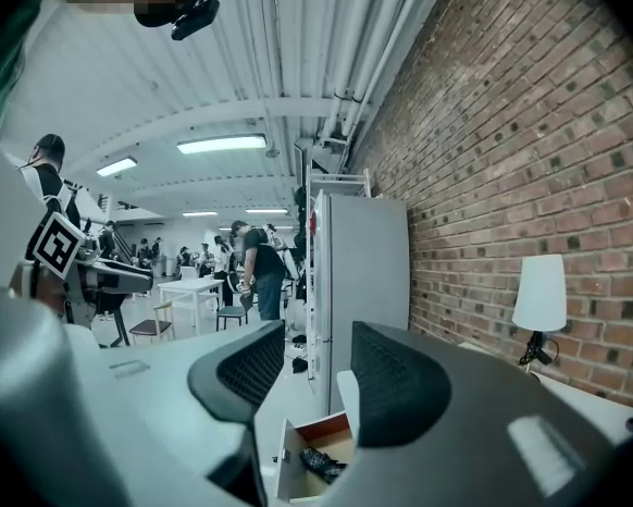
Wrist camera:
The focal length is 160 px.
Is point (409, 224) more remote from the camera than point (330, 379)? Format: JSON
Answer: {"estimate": true}
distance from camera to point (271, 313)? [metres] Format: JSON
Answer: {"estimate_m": 1.84}
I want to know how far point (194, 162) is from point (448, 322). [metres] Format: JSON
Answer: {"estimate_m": 3.94}
